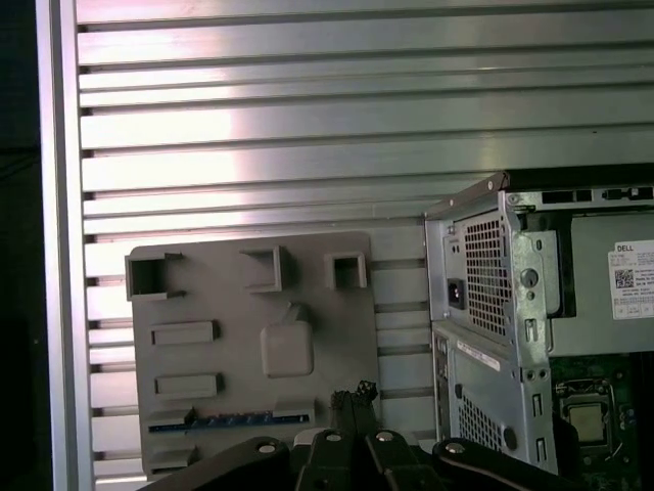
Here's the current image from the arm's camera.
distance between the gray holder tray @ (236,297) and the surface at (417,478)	297 millimetres
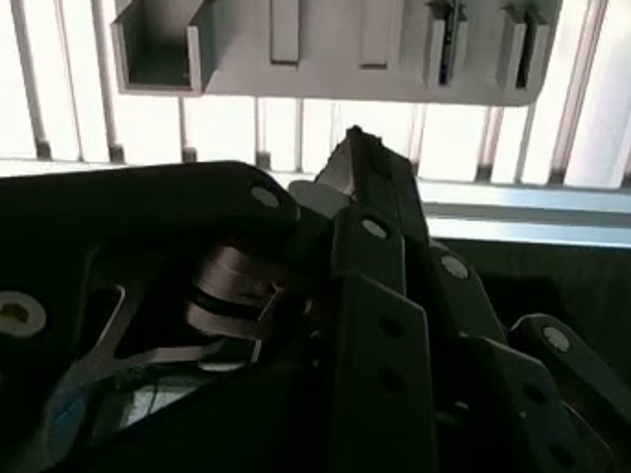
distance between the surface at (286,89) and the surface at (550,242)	175 millimetres
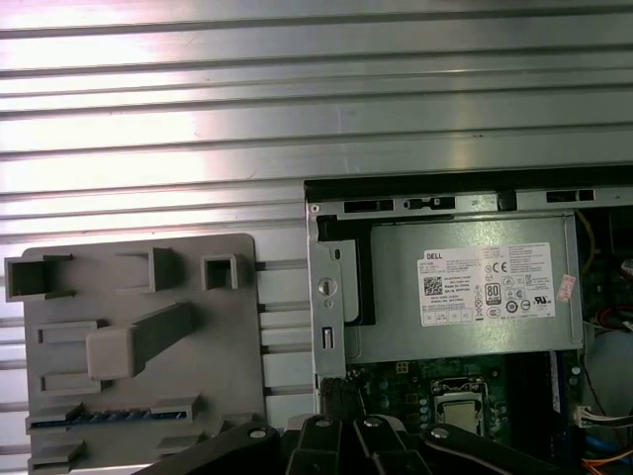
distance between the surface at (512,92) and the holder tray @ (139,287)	400 millimetres
